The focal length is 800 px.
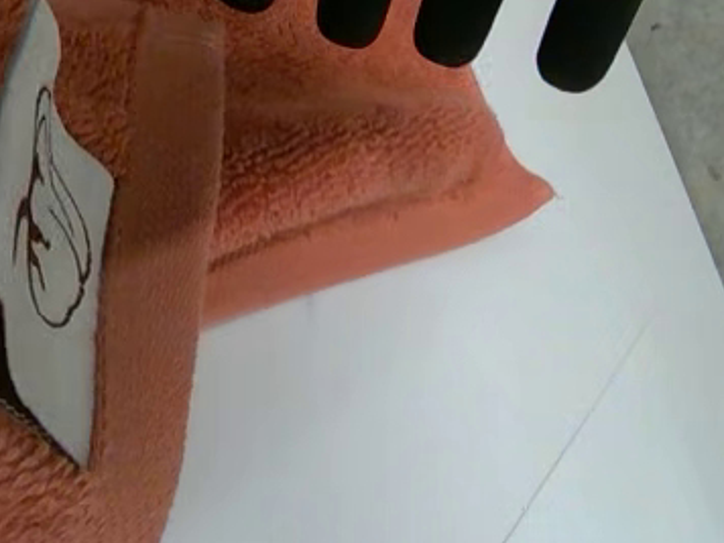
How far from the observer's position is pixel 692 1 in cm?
48.3

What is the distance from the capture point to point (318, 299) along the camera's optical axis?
20.3 cm

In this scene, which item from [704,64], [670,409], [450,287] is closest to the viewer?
[450,287]

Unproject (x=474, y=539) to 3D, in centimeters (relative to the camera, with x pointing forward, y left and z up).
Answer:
(23.5, -3.1, -7.5)

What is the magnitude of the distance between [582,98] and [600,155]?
1.19 inches

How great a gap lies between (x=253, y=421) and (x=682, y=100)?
1.359 feet

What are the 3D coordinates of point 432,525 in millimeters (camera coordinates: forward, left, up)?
(221, -18, -67)

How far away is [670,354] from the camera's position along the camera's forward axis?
409 millimetres

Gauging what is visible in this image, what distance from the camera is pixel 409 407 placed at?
22.4cm

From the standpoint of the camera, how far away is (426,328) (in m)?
0.241

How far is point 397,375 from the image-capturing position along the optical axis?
0.224 meters

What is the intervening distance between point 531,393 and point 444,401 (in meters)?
0.057

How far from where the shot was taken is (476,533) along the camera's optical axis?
9.34 inches

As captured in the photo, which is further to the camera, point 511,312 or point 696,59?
point 696,59

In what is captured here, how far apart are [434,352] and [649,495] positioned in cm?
15.4

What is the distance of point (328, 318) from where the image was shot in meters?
0.205

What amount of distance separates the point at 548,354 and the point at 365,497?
12.2cm

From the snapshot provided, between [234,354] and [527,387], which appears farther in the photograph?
[527,387]

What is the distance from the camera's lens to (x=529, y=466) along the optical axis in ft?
0.886

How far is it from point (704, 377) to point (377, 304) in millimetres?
284

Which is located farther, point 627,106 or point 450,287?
point 627,106

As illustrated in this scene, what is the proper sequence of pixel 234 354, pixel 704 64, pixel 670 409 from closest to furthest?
pixel 234 354, pixel 670 409, pixel 704 64

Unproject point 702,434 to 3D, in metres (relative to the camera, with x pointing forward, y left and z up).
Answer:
(0.418, -0.163, -0.078)
